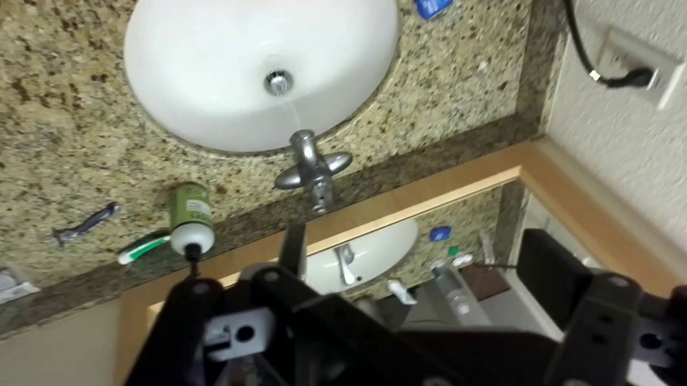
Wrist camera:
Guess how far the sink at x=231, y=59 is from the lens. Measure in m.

0.580 m

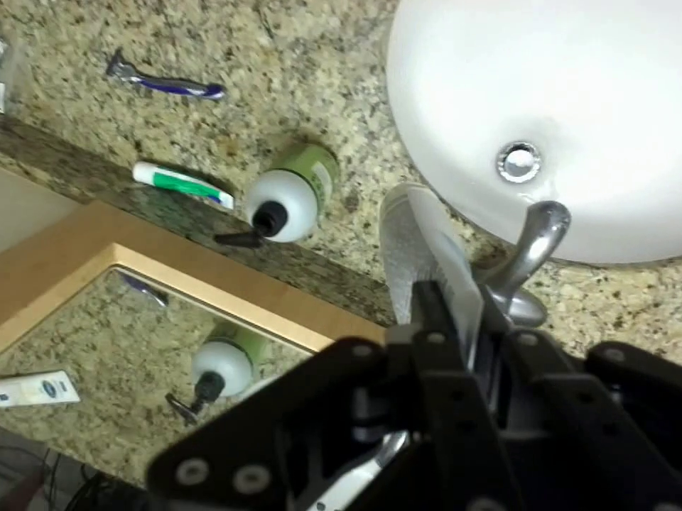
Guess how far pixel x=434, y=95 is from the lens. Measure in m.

0.514 m

